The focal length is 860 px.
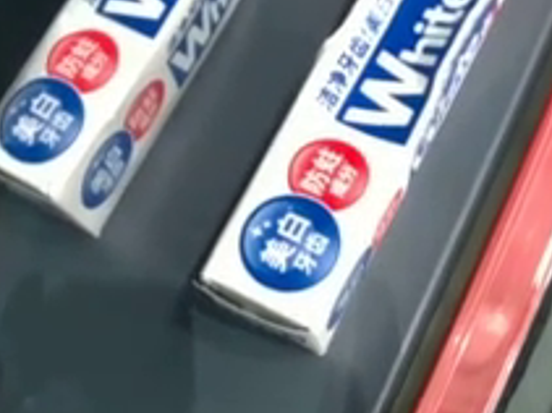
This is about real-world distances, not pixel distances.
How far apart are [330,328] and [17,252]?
11.5 cm

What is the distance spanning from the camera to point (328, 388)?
0.281m

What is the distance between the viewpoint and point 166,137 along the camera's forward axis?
0.310 meters

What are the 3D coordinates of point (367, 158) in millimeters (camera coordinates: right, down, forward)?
(27, -14, 258)

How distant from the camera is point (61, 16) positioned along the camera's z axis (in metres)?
0.278

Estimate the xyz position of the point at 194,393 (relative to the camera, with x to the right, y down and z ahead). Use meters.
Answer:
(-0.027, 0.062, 0.284)

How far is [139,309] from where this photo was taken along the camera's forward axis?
0.293m

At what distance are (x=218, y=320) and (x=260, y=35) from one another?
0.346 feet

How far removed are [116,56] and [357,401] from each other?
135mm

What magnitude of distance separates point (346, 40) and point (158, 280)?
102mm

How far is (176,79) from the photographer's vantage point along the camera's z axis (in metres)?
0.301

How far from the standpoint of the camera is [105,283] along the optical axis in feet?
0.971

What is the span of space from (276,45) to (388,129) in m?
0.073

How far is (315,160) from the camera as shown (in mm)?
258

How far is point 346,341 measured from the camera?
0.284 meters

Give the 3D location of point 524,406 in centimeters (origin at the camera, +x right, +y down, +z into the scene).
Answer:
(29.8, 24.0, 102.3)

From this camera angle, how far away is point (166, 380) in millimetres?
285

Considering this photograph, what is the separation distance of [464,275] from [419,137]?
5.5 centimetres
